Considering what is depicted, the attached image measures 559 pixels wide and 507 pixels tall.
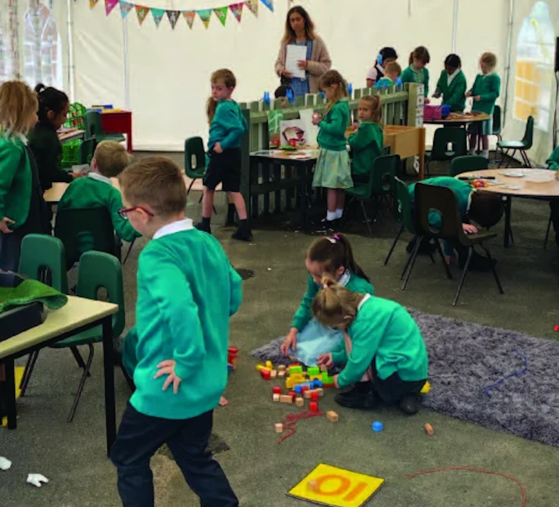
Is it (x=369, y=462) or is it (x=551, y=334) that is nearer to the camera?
(x=369, y=462)

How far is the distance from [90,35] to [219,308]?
1121cm

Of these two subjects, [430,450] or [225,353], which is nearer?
[225,353]

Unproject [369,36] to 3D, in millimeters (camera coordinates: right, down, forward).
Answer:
(1352, -3257, 13411)

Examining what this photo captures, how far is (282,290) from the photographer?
6627 mm

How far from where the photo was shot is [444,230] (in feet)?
21.3

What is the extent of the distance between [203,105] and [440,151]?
4979 mm

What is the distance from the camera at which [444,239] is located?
685 centimetres

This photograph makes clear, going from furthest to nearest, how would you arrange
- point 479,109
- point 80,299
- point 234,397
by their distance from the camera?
point 479,109 → point 234,397 → point 80,299

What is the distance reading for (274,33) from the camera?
13.3 metres

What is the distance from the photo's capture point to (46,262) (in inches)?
169

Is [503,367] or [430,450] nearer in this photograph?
[430,450]

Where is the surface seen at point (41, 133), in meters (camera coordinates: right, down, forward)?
(-1.55, -0.78, 5.86)

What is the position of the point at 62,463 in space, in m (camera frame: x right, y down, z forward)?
(-0.94, 0.91, 3.98)

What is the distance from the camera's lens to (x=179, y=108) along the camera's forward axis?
45.0 ft

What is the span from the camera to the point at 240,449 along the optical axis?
414 cm

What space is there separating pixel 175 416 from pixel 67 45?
1109 cm

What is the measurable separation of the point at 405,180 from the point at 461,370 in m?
6.23

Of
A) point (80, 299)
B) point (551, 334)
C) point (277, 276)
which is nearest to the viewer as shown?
point (80, 299)

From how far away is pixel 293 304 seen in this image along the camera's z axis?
20.6 ft

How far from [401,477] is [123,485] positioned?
1351mm

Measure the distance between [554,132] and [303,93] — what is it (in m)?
3.60

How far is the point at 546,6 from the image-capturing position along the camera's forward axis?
11.6 meters
